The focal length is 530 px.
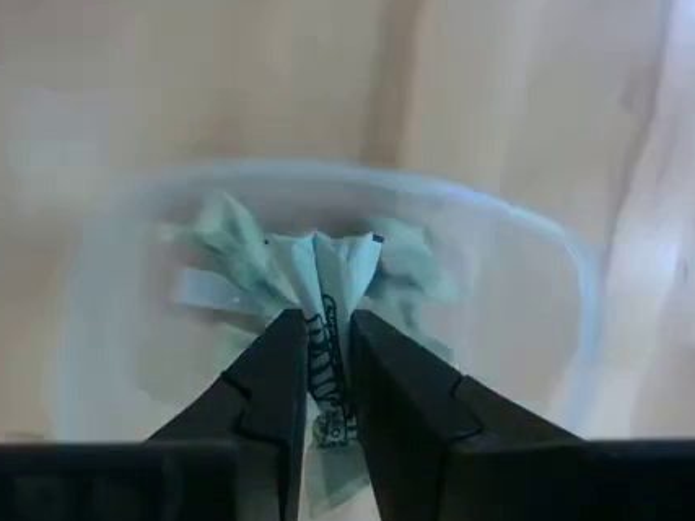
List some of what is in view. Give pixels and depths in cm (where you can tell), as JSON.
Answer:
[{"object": "clear tub", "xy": [536, 267]}, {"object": "green-and-white wrapper", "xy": [326, 310], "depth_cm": 10.6}]

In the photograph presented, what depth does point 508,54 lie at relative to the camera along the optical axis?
19.0 centimetres

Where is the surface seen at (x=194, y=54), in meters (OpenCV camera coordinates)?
(-0.046, -0.062, 0.155)

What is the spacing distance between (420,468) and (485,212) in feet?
0.457

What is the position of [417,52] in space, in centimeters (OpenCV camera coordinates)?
(2.3, -6.9, 17.9)

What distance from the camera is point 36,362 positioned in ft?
0.507

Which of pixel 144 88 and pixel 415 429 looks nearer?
pixel 415 429

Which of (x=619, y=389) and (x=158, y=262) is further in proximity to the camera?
(x=619, y=389)

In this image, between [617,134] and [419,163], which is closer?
[419,163]

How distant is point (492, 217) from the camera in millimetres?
199

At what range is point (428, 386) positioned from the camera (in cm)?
7.6

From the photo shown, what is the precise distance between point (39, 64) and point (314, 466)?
0.132 m

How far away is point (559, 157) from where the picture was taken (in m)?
0.204

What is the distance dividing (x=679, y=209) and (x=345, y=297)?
0.595ft

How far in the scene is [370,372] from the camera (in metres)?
0.091

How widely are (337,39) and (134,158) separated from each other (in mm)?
75

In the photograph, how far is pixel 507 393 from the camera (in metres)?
0.213

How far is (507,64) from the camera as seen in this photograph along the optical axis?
0.626 feet
